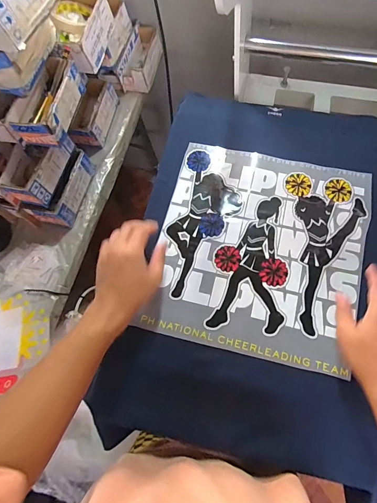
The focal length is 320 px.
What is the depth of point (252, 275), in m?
0.526
